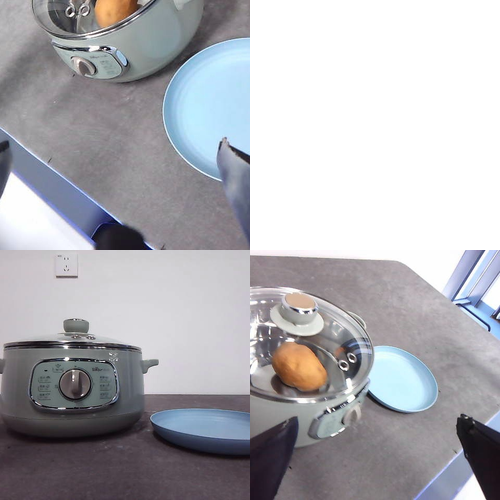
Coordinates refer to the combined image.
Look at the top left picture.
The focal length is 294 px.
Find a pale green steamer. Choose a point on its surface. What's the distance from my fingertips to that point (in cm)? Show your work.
Where the fingertips would meet: at (115, 148), depth ≈ 13.4 cm
Pale green steamer: at (150, 33), depth ≈ 38.2 cm
Forward = object depth - fingertip depth = 38.2 - 13.4 = 24.8 cm
Right of the fingertips ≈ 4.5 cm
Down from the fingertips ≈ -10.2 cm
Total distance = √(forward² + right² + down²) = √(24.8² + 4.5² + (-10.2)²) = 27.2 cm
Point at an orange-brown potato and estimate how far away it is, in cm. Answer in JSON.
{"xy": [116, 0], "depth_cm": 43.6}
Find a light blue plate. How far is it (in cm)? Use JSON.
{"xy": [245, 103], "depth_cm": 38.7}
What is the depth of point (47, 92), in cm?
55.1
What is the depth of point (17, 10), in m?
0.72
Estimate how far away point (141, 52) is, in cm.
39.9
